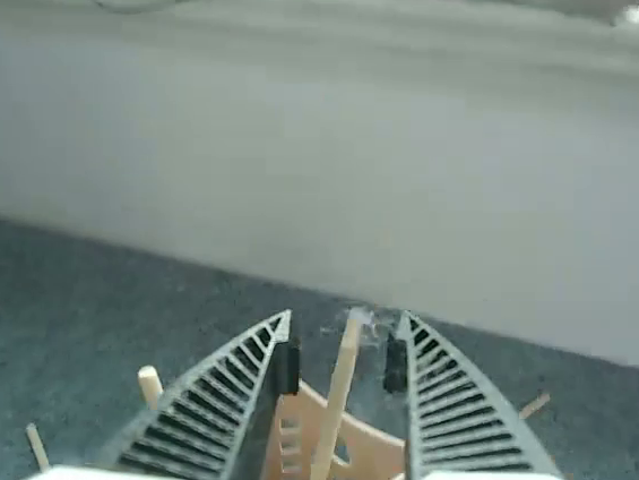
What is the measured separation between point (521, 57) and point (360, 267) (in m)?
0.219

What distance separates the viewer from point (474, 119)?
1.083ft

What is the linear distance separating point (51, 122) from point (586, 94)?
43.0cm

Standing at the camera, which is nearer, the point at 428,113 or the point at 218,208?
the point at 428,113

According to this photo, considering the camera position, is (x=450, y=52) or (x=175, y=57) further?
(x=175, y=57)

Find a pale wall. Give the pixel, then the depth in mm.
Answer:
(321, 182), 404 mm

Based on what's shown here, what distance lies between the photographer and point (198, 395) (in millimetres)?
99

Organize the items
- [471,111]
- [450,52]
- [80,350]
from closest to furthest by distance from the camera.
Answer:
[450,52]
[471,111]
[80,350]

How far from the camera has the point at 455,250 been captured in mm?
402

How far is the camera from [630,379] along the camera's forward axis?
400 millimetres

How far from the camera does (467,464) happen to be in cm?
8.2

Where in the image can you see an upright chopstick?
(337,409)

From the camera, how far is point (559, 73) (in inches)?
11.58

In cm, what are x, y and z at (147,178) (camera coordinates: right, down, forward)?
(-15.4, -5.6, 46.3)

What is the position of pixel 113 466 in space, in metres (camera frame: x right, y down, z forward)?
(-0.032, 0.035, 0.081)

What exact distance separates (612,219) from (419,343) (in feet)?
0.948

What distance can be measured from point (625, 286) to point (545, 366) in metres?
0.088

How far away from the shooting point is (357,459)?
19.7 cm

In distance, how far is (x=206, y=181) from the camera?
0.443m
